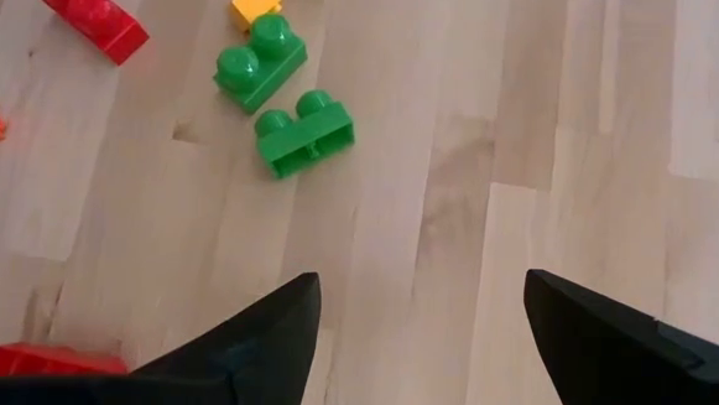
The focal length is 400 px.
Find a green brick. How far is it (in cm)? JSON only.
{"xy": [255, 66], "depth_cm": 26.3}
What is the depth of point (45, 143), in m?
0.282
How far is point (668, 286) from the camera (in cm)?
29.6
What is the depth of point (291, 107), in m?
0.299
